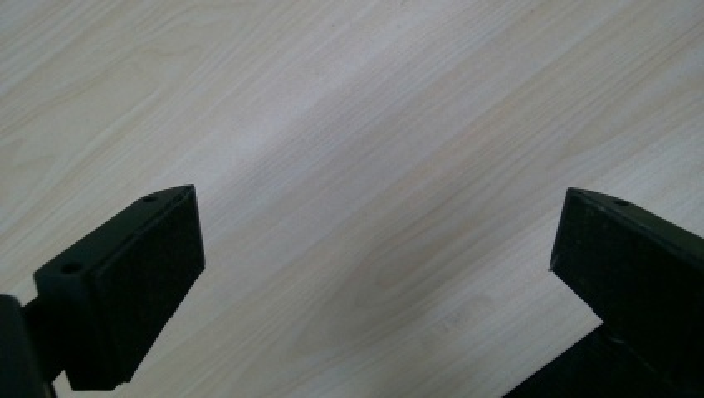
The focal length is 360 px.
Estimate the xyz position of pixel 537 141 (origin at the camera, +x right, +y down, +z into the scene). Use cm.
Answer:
(9.0, -2.8, 17.6)

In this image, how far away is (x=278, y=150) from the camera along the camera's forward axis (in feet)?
0.62

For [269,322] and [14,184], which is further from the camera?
[14,184]

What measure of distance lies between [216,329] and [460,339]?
0.12 meters

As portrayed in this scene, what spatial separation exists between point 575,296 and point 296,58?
0.18m

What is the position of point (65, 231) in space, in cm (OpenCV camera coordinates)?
(-16.0, 1.8, 20.0)

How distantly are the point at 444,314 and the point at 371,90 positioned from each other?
118 millimetres

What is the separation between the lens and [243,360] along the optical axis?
180mm

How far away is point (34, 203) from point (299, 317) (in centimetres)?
16.8

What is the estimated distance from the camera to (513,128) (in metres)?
0.18

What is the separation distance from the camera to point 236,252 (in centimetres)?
18.7

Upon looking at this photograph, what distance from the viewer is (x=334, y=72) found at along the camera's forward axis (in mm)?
192

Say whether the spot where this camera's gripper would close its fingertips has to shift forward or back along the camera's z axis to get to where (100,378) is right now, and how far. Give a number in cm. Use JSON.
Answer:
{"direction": "back", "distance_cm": 5.0}

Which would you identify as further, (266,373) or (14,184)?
(14,184)

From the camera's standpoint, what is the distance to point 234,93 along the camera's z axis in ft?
0.65

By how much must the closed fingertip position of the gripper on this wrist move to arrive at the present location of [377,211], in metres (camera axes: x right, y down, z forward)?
(0.003, 0.004, 0.069)

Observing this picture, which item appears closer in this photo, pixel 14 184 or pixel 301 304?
pixel 301 304

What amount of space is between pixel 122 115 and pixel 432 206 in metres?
0.18

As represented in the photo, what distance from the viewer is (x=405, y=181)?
181mm

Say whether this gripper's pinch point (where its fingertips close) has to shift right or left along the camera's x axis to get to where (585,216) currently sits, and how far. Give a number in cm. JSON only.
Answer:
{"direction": "right", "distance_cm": 4.4}

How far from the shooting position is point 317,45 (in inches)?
7.68

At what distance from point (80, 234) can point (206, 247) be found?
74 mm

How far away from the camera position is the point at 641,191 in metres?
0.17

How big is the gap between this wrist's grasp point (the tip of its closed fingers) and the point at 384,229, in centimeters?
6.9

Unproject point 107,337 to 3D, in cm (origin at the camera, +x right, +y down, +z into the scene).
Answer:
(-4.1, 2.3, 6.0)
